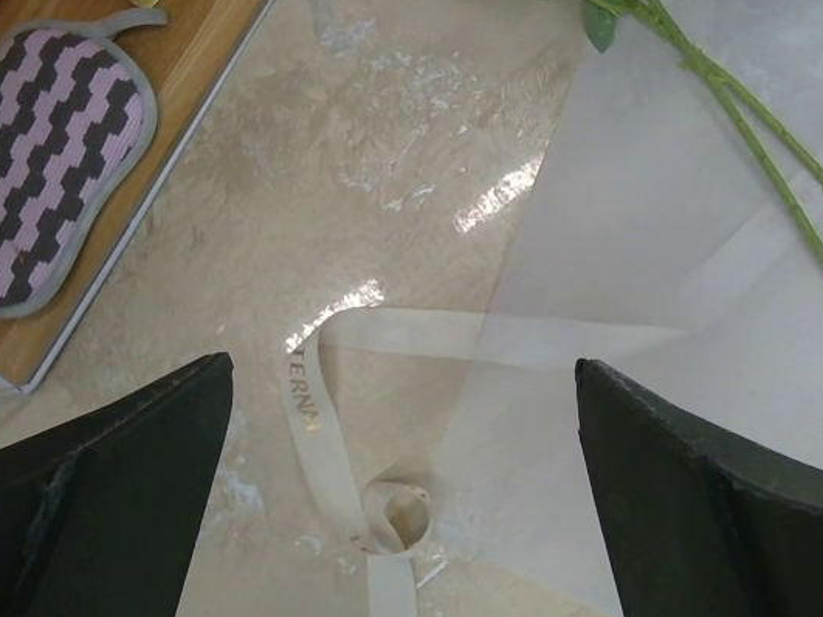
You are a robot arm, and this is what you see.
**Question:** Is there a cream ribbon in view?
**Answer:** yes

